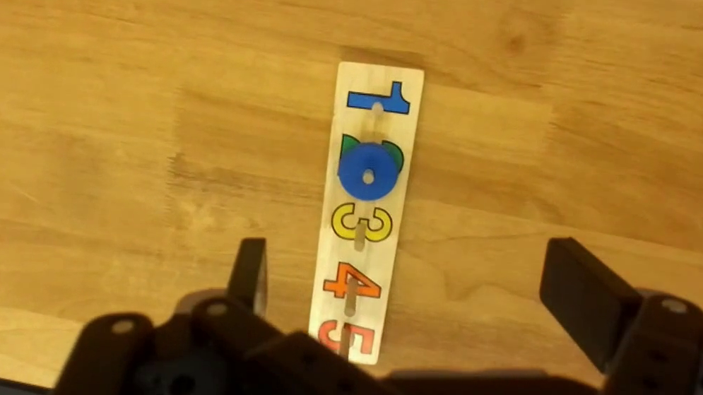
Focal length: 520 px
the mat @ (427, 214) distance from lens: Not visible
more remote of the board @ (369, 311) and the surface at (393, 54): The board @ (369, 311)
